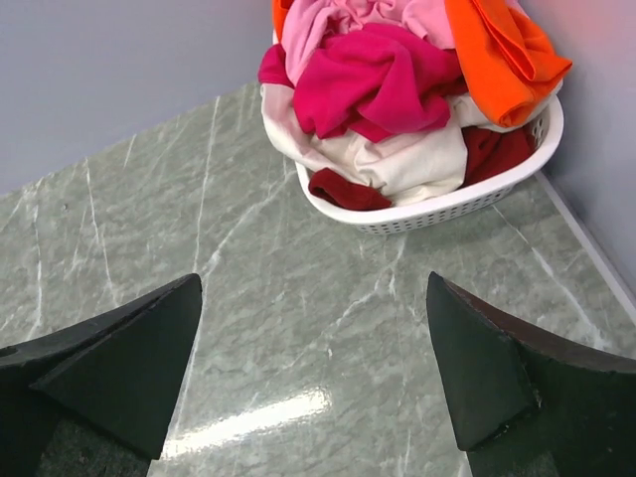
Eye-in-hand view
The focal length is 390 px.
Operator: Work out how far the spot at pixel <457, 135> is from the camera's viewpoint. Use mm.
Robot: 331 millimetres
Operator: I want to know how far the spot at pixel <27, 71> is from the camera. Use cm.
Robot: 50.1 centimetres
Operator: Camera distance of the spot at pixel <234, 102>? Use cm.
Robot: 58.2 centimetres
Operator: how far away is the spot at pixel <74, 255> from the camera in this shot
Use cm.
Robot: 54.3 centimetres
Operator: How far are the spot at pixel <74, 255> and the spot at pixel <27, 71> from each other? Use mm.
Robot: 248 millimetres
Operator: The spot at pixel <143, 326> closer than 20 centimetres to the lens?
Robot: yes
